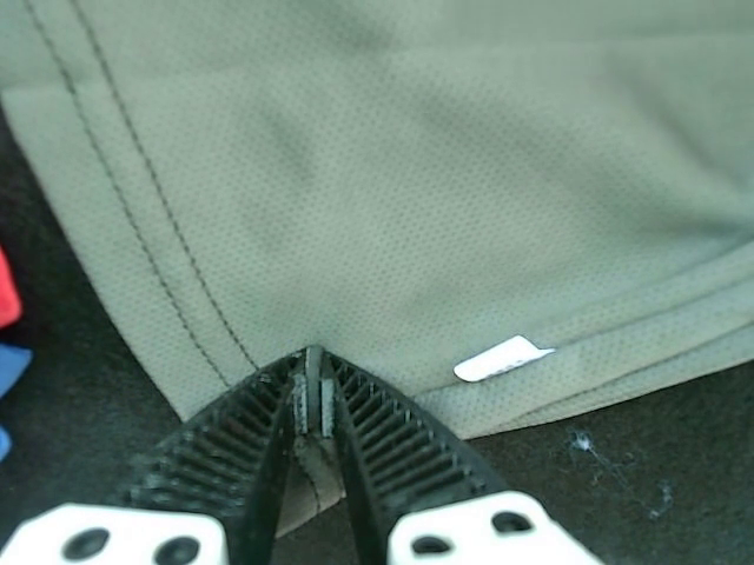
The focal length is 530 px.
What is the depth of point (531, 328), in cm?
15.0
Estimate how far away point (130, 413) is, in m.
0.131
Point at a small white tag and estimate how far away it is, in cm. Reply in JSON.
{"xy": [500, 356], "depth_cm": 14.9}
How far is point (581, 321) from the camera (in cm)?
15.0
